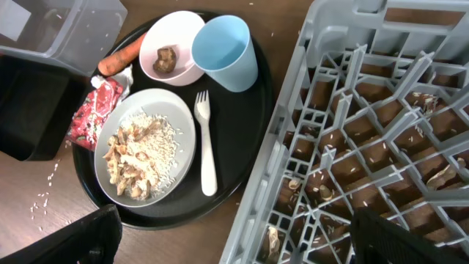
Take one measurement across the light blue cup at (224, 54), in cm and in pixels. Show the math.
Physical size ≈ 7.4 cm
Endpoints: (195, 62), (253, 48)
Apparent size = √((253 - 195)² + (62 - 48)²) = 60 px
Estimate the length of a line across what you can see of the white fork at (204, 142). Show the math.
Physical size ≈ 15.8 cm
Endpoints: (200, 92), (210, 195)
Apparent size = √((210 - 200)² + (195 - 92)²) = 103 px
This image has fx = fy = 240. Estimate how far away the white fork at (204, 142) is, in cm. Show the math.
Distance from the camera = focal length × physical size / apparent size = 240 × 15.8 / 103 = 36.8 cm
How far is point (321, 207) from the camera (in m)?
0.273
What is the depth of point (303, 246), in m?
0.266
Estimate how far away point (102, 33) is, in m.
0.471
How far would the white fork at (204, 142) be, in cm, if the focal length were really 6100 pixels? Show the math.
Distance from the camera = focal length × physical size / apparent size = 6100 × 15.8 / 103 = 935.7 cm
